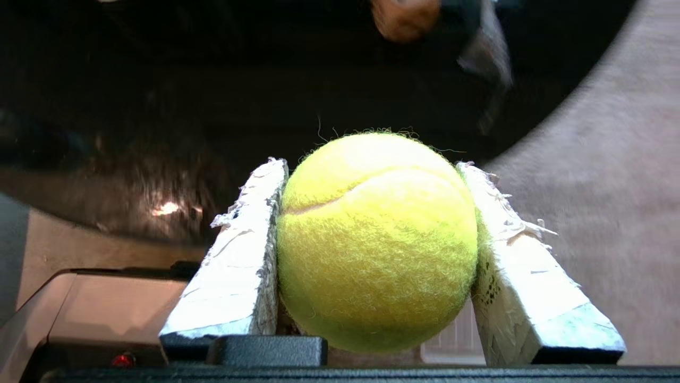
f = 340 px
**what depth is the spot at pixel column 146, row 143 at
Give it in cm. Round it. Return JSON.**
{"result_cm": 33}

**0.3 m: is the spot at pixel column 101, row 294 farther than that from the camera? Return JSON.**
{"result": true}

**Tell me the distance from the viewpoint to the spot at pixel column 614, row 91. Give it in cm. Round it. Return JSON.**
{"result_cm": 74}

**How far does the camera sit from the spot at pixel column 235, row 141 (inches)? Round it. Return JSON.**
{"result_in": 13}

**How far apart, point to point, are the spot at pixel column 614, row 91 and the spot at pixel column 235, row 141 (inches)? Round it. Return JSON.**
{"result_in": 33}

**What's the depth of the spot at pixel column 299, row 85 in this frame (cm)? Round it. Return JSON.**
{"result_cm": 34}

